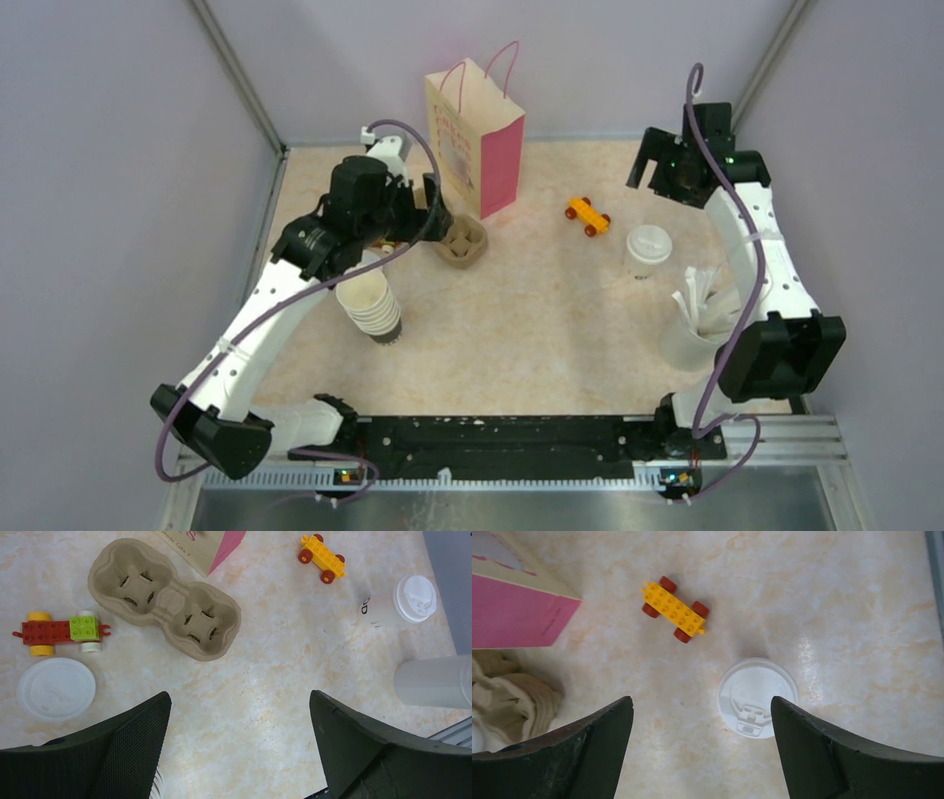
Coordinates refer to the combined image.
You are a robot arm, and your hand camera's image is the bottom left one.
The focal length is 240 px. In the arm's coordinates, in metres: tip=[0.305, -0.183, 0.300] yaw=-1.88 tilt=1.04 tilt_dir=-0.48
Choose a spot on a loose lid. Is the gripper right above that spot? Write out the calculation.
Loose lid: at (56, 688)
Spot straight below the gripper: (193, 699)
Offset right in the picture ≈ -0.202 m
Offset up in the picture ≈ 0.013 m
Picture right, in the arm's axes = (cos(yaw), sin(yaw)) = (cos(-1.88), sin(-1.88)) = (-0.304, -0.953)
Picture up, in the arm's axes = (-sin(yaw), cos(yaw)) = (0.953, -0.304)
Move = offset right × picture right + offset up × picture up = -0.202 × (-0.304, -0.953) + 0.013 × (0.953, -0.304) = (0.074, 0.189) m
Target = tip + move = (0.305, -0.183) + (0.074, 0.189) = (0.379, 0.006) m
Distance to move = √(0.074² + 0.189²) = 0.203 m
Lined up (within 0.02 m)? 0.203 ≥ 0.02, so no
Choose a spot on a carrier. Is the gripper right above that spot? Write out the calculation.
Carrier: at (164, 598)
Spot straight below the gripper: (193, 699)
Offset right in the picture ≈ -0.055 m
Offset up in the picture ≈ 0.140 m
Picture right, in the arm's axes = (cos(yaw), sin(yaw)) = (cos(-1.88), sin(-1.88)) = (-0.304, -0.953)
Picture up, in the arm's axes = (-sin(yaw), cos(yaw)) = (0.953, -0.304)
Move = offset right × picture right + offset up × picture up = -0.055 × (-0.304, -0.953) + 0.140 × (0.953, -0.304) = (0.150, 0.010) m
Target = tip + move = (0.305, -0.183) + (0.150, 0.010) = (0.455, -0.173) m
Distance to move = √(0.150² + 0.010²) = 0.150 m
Lined up (within 0.02 m)? 0.150 ≥ 0.02, so no
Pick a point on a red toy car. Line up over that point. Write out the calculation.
Red toy car: at (59, 631)
Spot straight below the gripper: (193, 699)
Offset right in the picture ≈ -0.200 m
Offset up in the picture ≈ 0.095 m
Picture right, in the arm's axes = (cos(yaw), sin(yaw)) = (cos(-1.88), sin(-1.88)) = (-0.304, -0.953)
Picture up, in the arm's axes = (-sin(yaw), cos(yaw)) = (0.953, -0.304)
Move = offset right × picture right + offset up × picture up = -0.200 × (-0.304, -0.953) + 0.095 × (0.953, -0.304) = (0.151, 0.162) m
Target = tip + move = (0.305, -0.183) + (0.151, 0.162) = (0.456, -0.021) m
Distance to move = √(0.151² + 0.162²) = 0.221 m
Lined up before the move (within 0.02 m)? 0.221 ≥ 0.02, so no
